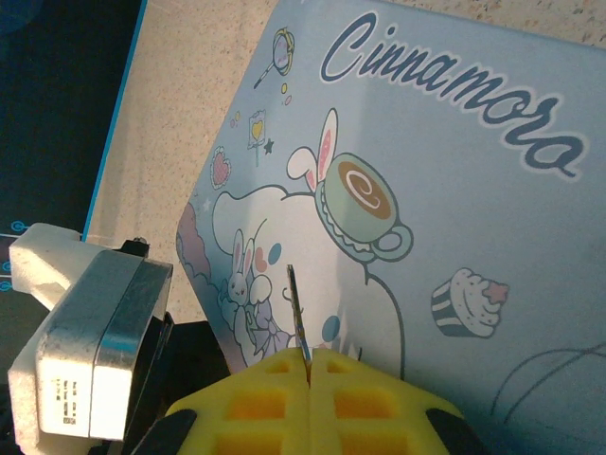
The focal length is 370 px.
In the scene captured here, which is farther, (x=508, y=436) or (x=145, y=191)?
(x=145, y=191)

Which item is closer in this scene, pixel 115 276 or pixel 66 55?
pixel 115 276

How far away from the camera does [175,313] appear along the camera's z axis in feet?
1.104

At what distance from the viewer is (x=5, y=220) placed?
0.612 m

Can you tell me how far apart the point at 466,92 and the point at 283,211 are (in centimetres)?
6.4

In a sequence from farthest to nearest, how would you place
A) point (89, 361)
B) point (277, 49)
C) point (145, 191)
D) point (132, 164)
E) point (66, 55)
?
point (66, 55) > point (132, 164) > point (145, 191) > point (277, 49) > point (89, 361)

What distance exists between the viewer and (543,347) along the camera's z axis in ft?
0.214

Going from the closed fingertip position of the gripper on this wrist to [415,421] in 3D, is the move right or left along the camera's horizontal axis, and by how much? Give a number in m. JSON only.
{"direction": "right", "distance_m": 0.017}

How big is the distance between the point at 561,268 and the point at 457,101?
41 mm

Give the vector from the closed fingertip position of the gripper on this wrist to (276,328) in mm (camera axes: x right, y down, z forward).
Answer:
(-10, -4, 25)

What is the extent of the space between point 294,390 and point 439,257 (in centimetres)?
4.1

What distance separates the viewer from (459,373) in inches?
2.93

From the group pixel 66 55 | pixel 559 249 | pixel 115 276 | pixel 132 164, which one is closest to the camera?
pixel 559 249

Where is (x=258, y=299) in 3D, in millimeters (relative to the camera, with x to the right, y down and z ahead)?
(-16, 23, 127)

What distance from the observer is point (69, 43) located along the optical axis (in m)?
0.593

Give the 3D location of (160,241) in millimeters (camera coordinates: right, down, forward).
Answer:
(-151, 10, 388)

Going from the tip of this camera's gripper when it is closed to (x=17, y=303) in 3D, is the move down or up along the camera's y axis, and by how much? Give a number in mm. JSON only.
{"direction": "down", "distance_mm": 95}

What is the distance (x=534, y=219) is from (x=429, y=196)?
2.2cm

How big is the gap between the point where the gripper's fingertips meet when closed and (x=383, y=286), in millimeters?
28

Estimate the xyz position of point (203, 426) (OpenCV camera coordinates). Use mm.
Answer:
(-16, 32, 60)

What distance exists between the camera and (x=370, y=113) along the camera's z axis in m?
0.100

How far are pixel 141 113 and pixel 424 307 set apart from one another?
52.6cm

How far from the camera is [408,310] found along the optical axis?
0.084 m

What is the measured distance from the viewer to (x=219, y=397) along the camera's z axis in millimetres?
68

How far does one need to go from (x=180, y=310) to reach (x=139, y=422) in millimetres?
202

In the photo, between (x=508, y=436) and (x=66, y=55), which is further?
(x=66, y=55)

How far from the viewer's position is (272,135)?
135mm
